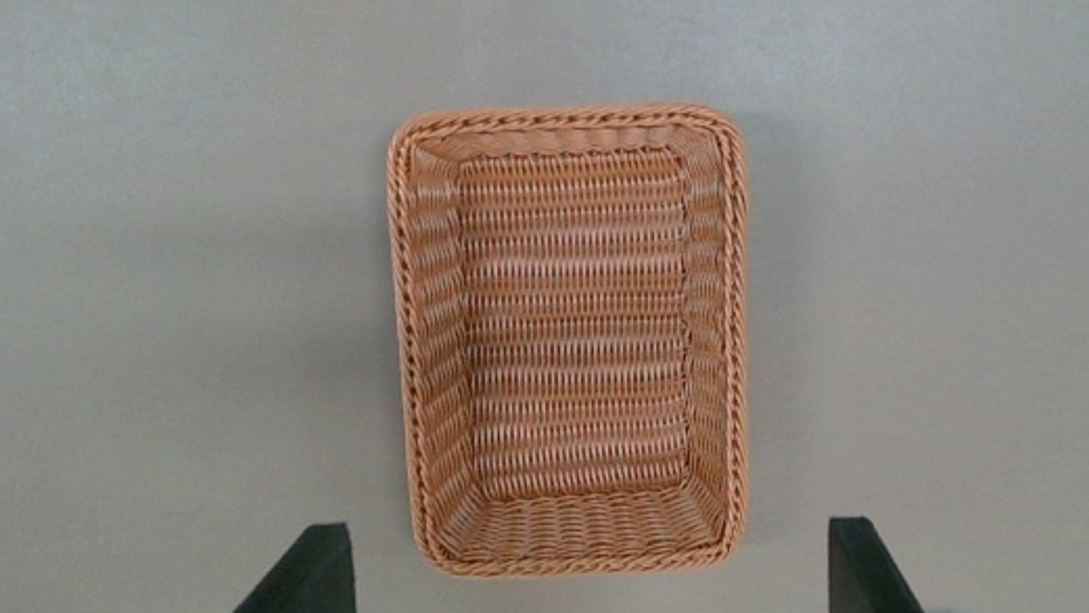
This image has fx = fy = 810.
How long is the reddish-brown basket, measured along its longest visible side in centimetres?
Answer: 33.8 cm.
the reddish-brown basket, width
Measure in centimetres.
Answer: 24.1 cm.
